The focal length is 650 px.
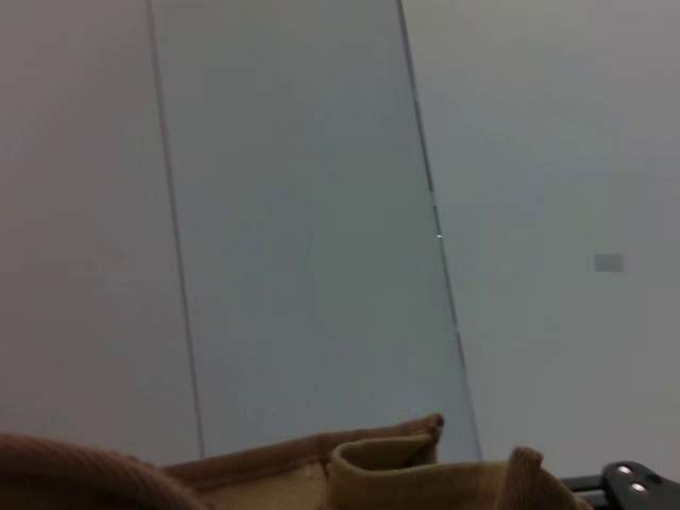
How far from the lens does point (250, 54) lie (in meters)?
0.665

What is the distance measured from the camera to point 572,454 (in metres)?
0.733

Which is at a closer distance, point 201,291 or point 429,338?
point 201,291

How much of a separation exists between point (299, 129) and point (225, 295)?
21.9cm

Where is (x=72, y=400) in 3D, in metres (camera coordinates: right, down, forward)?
(-0.180, 0.098, 0.452)

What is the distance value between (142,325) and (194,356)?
2.07 inches

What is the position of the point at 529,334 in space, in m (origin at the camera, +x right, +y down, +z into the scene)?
(0.232, 0.090, 0.767)

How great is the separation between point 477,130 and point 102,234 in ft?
1.643

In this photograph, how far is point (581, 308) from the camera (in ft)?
2.411

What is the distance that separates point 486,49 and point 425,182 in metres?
0.180

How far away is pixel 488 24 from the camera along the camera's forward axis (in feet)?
2.684

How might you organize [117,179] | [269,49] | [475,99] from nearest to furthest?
1. [117,179]
2. [269,49]
3. [475,99]

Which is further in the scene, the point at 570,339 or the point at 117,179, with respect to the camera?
the point at 570,339

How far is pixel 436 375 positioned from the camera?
76.4 centimetres

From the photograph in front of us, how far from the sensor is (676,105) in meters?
0.689

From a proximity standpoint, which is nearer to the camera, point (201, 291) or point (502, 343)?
point (201, 291)

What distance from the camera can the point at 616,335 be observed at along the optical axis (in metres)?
0.713

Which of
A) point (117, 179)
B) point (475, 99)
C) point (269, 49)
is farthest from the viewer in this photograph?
point (475, 99)

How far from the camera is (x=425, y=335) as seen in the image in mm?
765

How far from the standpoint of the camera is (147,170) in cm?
54.1

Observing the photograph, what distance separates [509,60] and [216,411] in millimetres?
551

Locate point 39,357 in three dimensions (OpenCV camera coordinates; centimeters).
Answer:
(-19.8, 6.8, 44.3)

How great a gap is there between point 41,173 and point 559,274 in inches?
21.77
